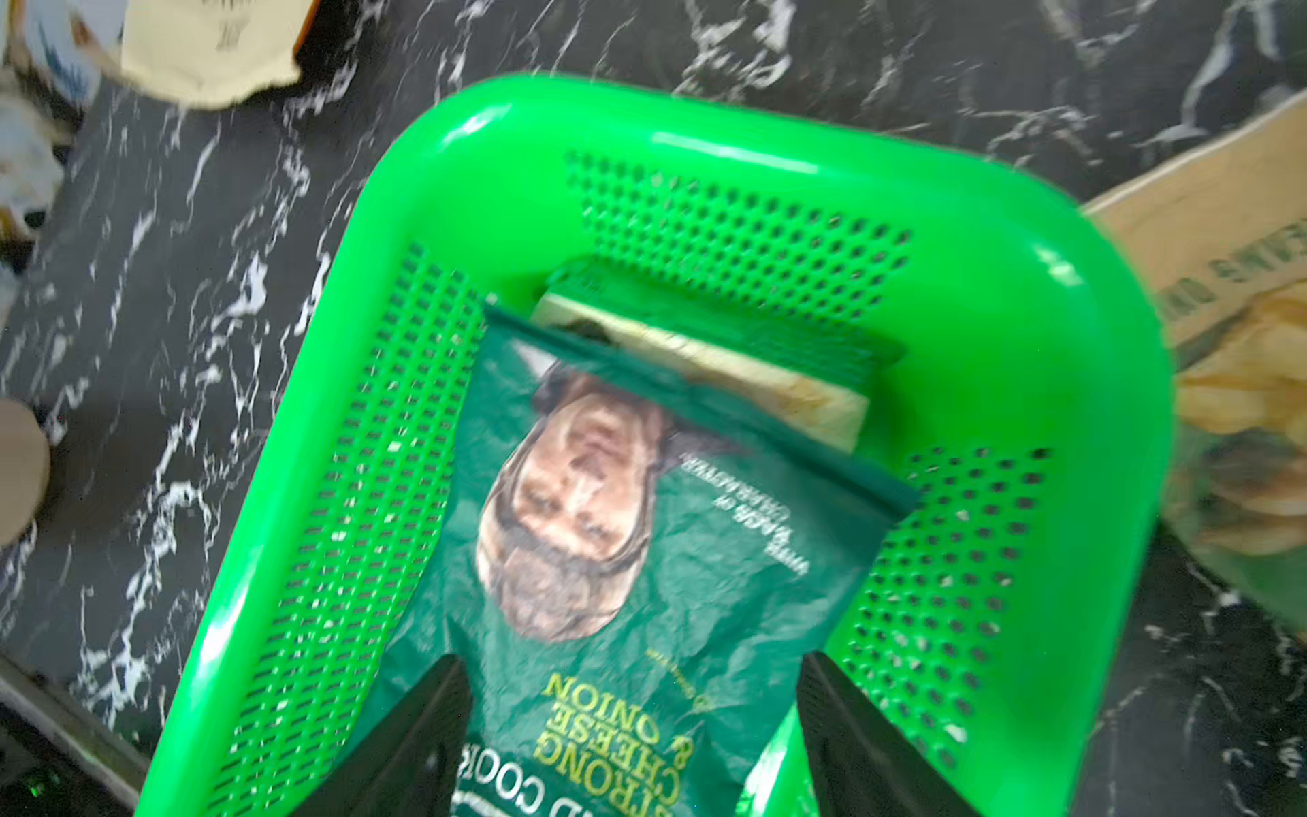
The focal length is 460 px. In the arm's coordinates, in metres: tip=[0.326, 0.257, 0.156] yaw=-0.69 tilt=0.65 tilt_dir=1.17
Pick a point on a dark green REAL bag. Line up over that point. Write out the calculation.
Dark green REAL bag: at (660, 540)
Going straight down, the gripper lands at: (687, 583)
Gap right in the picture ≈ -0.011 m
Gap up in the picture ≈ 0.015 m
Picture right, in the arm's axes = (cos(yaw), sin(yaw)) = (cos(-0.69), sin(-0.69)) = (0.771, -0.637)
Picture up, in the arm's axes = (-sin(yaw), cos(yaw)) = (0.637, 0.771)
Move = gap right × picture right + gap up × picture up = -0.011 × (0.771, -0.637) + 0.015 × (0.637, 0.771) = (0.001, 0.019) m
New position = tip + move = (0.326, 0.257) + (0.001, 0.019) = (0.327, 0.276) m
Length of the move = √(0.001² + 0.019²) = 0.019 m
Already lined up (within 0.02 m)? 0.019 < 0.02, so yes
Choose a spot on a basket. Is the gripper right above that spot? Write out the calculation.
Basket: at (828, 225)
Going straight down, the gripper lands at: (687, 583)
Gap right in the picture ≈ 0.054 m
Gap up in the picture ≈ 0.121 m
Picture right, in the arm's axes = (cos(yaw), sin(yaw)) = (cos(-0.69), sin(-0.69)) = (0.771, -0.637)
Picture up, in the arm's axes = (-sin(yaw), cos(yaw)) = (0.637, 0.771)
Move = gap right × picture right + gap up × picture up = 0.054 × (0.771, -0.637) + 0.121 × (0.637, 0.771) = (0.119, 0.059) m
New position = tip + move = (0.326, 0.257) + (0.119, 0.059) = (0.445, 0.316) m
Length of the move = √(0.119² + 0.059²) = 0.133 m
Lined up (within 0.02 m)? 0.133 ≥ 0.02, so no
